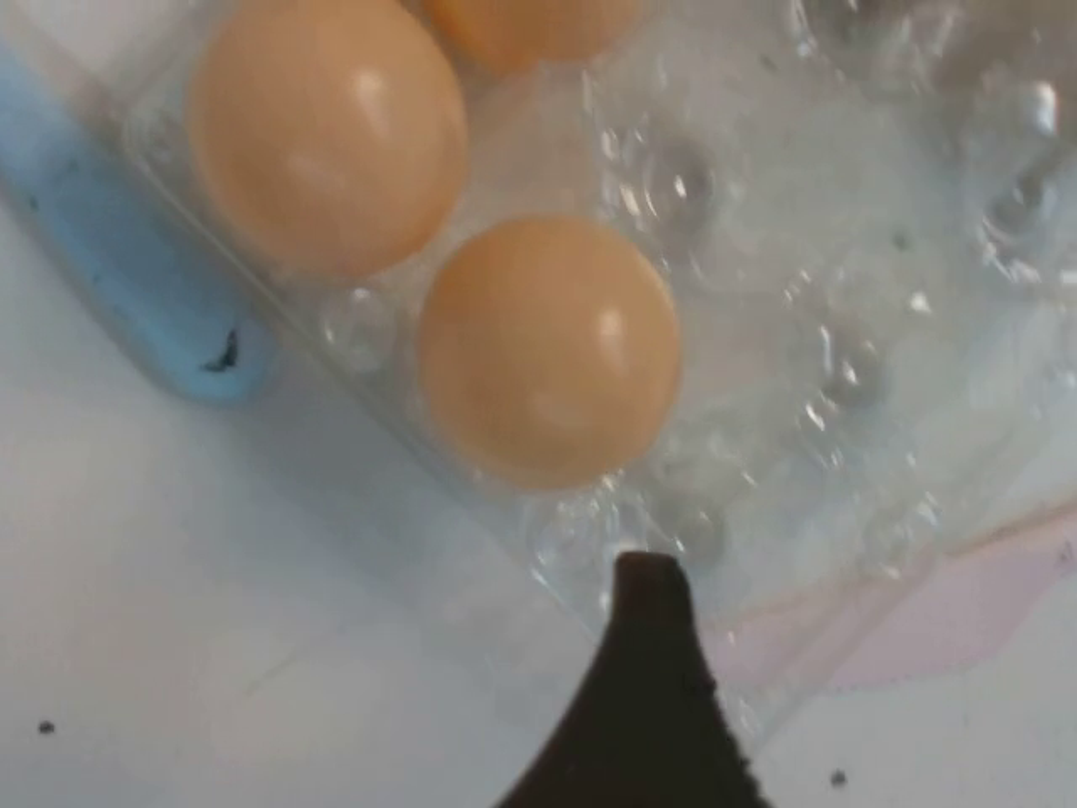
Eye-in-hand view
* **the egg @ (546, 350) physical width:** 4.5 cm
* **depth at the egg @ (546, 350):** 16.1 cm
